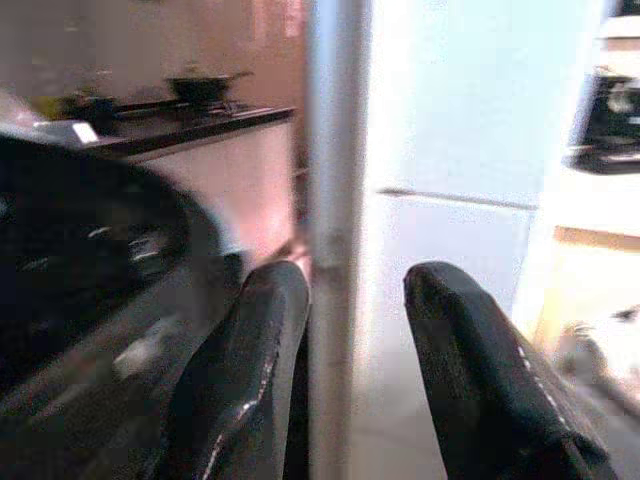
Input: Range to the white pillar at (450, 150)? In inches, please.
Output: 12.6 inches
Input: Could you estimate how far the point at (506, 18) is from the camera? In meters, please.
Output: 0.275 meters
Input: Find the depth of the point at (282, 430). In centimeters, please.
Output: 6.9 centimeters
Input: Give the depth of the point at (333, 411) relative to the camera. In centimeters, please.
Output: 49.7 centimeters
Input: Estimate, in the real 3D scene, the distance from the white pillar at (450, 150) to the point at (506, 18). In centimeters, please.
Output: 9.6 centimeters
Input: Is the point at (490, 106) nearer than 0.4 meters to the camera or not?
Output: Yes
